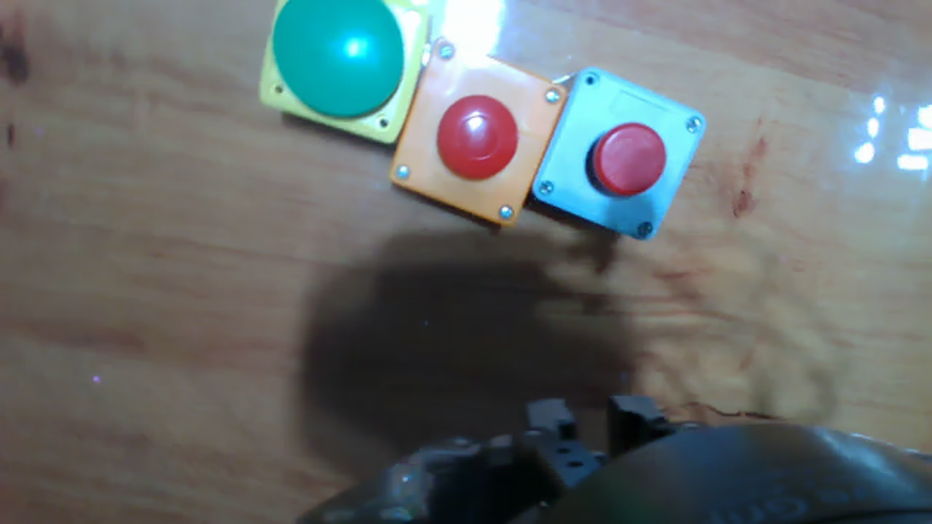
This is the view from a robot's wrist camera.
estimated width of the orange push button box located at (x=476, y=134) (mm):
72
